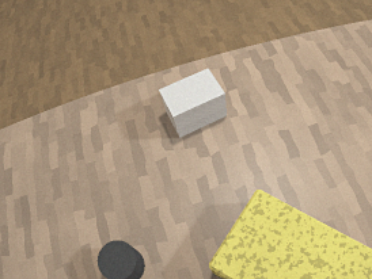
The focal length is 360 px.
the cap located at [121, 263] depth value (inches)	9.5
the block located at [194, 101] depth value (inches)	11.4
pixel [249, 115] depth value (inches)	12.3
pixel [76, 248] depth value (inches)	10.8
